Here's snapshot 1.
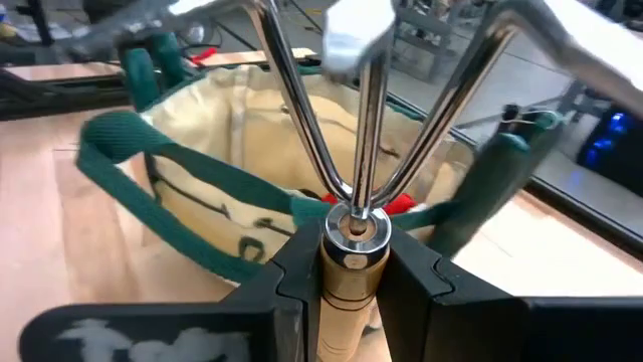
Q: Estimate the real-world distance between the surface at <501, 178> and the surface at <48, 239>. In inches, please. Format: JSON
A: {"value_in": 13.5}
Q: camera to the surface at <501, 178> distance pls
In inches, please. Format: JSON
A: {"value_in": 4.3}
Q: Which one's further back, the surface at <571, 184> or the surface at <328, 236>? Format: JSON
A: {"value": "surface at <571, 184>"}
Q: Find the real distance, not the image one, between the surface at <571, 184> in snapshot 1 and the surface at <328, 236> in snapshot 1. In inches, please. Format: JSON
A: {"value_in": 104.6}
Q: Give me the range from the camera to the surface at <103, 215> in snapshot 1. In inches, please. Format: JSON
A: {"value_in": 12.1}
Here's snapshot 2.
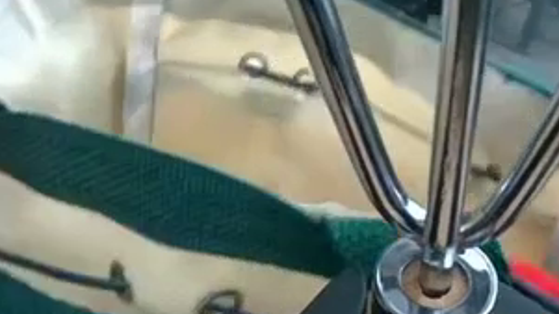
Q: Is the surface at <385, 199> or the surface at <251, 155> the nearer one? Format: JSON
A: {"value": "surface at <385, 199>"}
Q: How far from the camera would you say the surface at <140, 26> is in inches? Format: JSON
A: {"value_in": 8.3}
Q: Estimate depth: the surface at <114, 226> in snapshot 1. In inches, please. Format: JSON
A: {"value_in": 11.7}
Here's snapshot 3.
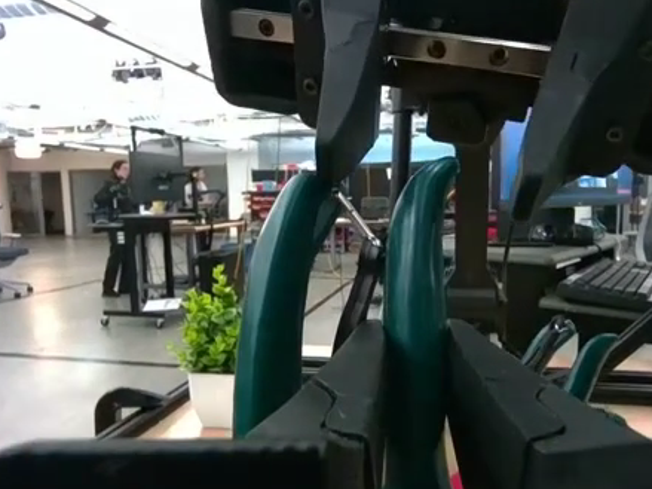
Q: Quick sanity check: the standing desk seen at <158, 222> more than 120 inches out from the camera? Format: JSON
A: {"value": true}
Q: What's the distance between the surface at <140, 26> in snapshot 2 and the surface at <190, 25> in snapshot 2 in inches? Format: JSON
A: {"value_in": 0.6}
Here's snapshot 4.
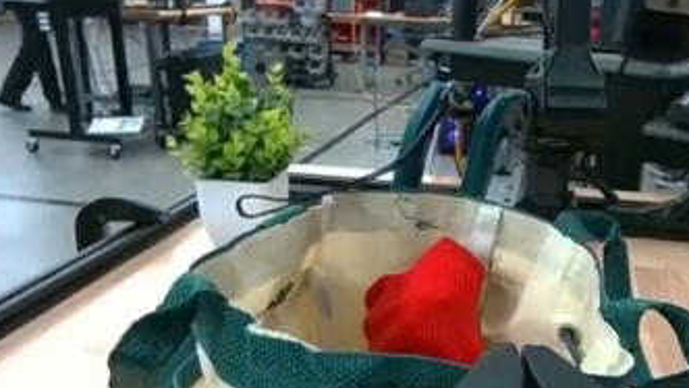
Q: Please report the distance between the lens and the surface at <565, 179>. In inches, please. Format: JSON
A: {"value_in": 27.5}
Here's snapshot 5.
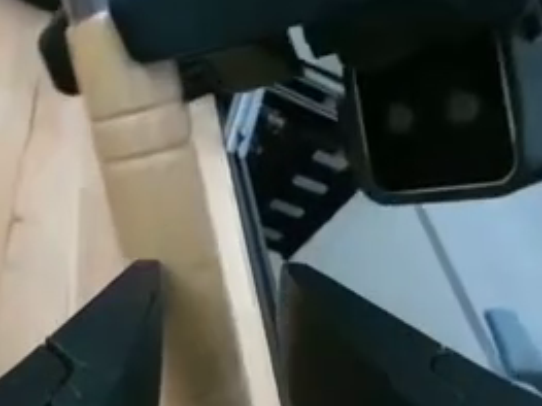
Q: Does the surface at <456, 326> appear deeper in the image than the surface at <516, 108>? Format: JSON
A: {"value": true}
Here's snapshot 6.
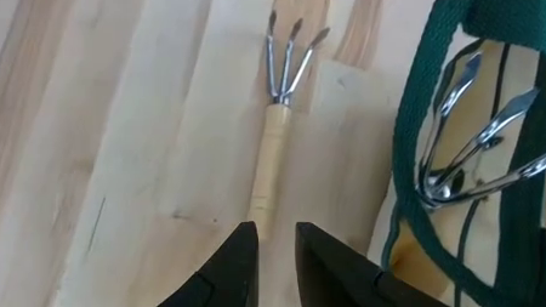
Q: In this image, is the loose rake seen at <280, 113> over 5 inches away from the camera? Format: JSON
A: {"value": true}
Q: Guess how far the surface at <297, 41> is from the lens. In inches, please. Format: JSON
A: {"value_in": 11.9}
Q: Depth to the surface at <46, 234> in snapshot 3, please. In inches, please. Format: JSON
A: {"value_in": 233.4}
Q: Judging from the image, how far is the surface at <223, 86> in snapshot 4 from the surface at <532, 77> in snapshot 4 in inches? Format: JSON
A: {"value_in": 11.7}
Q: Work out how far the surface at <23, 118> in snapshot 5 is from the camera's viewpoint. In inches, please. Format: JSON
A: {"value_in": 18.4}
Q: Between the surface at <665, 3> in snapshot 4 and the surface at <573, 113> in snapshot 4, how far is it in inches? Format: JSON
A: {"value_in": 13.6}
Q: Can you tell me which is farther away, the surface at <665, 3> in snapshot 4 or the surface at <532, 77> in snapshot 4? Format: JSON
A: {"value": "surface at <532, 77> in snapshot 4"}
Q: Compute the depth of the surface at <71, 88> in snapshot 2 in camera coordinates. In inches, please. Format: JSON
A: {"value_in": 8.0}
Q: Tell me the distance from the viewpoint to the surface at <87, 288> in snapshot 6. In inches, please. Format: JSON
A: {"value_in": 9.1}
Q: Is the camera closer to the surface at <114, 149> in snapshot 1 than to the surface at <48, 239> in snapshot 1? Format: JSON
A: {"value": true}
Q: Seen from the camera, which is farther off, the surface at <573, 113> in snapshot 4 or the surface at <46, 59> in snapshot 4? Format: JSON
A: {"value": "surface at <46, 59> in snapshot 4"}
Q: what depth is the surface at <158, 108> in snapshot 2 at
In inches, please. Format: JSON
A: {"value_in": 9.1}
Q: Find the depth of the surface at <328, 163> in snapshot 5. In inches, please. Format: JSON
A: {"value_in": 30.7}
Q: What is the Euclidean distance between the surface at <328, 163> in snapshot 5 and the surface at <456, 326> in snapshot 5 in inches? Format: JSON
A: {"value_in": 67.0}
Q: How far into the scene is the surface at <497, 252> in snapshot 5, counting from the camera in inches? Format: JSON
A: {"value_in": 115.4}
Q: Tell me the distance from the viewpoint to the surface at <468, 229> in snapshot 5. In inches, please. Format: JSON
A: {"value_in": 115.5}
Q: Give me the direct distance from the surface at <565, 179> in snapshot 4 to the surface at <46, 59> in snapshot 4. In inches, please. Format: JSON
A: {"value_in": 169.6}
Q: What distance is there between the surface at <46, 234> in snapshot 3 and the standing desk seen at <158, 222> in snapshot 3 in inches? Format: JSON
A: {"value_in": 107.7}
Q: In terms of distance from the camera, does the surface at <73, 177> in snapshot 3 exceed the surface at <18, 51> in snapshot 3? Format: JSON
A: {"value": true}
